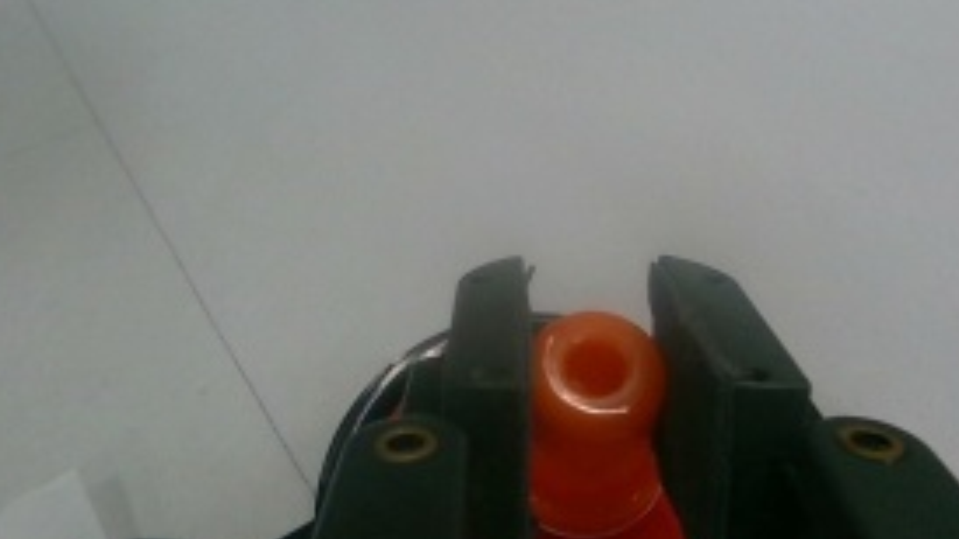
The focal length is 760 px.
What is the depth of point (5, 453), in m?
0.14
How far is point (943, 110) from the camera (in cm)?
19.5
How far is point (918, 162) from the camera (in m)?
0.18
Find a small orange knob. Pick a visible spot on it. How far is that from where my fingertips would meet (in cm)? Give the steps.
Where the fingertips would meet: at (583, 326), depth ≈ 11.2 cm
Small orange knob: at (600, 365), depth ≈ 9.3 cm
Ahead = object depth - fingertip depth = 9.3 - 11.2 = -1.9 cm
Right of the fingertips ≈ 0.1 cm
Down from the fingertips ≈ 0.4 cm
Distance = √(ahead² + right² + down²) = √((-1.9)² + 0.1² + 0.4²) = 1.9 cm
